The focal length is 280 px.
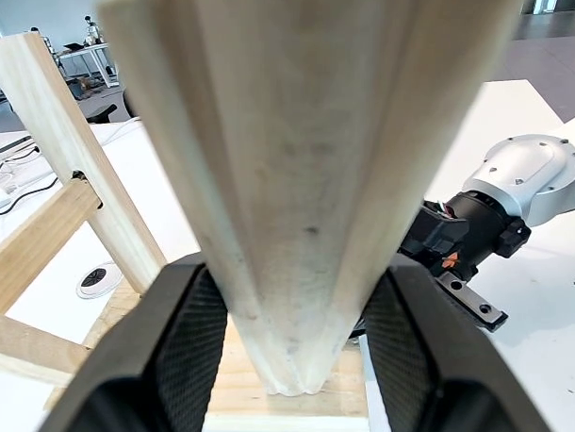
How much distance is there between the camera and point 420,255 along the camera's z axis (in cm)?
18.4

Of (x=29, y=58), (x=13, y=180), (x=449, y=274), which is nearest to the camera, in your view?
(x=29, y=58)

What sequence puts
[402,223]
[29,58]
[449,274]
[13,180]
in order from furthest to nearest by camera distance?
[13,180], [449,274], [29,58], [402,223]

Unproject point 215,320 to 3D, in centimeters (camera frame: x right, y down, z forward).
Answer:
(-2.0, 2.9, 7.7)

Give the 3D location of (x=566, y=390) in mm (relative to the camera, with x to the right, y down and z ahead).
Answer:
(183, 115, 174)

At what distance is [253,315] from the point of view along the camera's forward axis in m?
0.083

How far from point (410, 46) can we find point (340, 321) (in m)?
0.071

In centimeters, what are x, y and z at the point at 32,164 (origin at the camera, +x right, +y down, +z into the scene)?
(-50.1, -10.0, 57.4)

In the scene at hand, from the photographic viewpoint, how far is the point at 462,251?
0.200 metres

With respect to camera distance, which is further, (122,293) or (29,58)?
(122,293)

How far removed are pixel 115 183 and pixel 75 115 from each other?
0.047 metres

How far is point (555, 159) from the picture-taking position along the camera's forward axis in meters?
0.197

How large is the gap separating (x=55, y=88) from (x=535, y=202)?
31.2cm

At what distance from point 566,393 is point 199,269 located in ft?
0.820

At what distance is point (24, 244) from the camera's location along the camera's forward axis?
0.517 ft

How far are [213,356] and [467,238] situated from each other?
193mm

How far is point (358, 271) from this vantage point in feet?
0.218

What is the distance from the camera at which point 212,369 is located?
0.074 meters

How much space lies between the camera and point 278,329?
8.7 centimetres

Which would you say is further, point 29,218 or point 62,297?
point 62,297

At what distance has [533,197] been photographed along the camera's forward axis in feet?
0.649

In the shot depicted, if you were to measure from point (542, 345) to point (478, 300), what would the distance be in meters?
0.072

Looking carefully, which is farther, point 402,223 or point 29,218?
point 29,218
